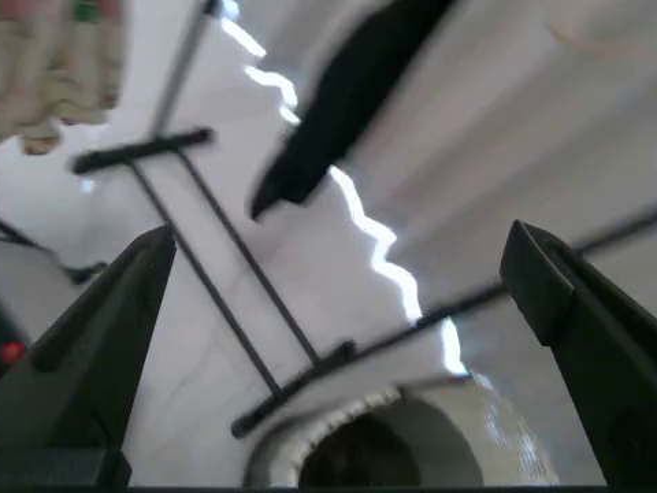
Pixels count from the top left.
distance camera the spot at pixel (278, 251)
1.21 m

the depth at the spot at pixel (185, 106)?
1.24 m

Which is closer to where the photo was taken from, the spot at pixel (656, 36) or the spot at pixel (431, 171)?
the spot at pixel (656, 36)

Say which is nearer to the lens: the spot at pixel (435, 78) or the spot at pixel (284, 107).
the spot at pixel (435, 78)

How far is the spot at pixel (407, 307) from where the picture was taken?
1.36 m

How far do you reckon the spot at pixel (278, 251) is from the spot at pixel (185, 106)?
0.49 m

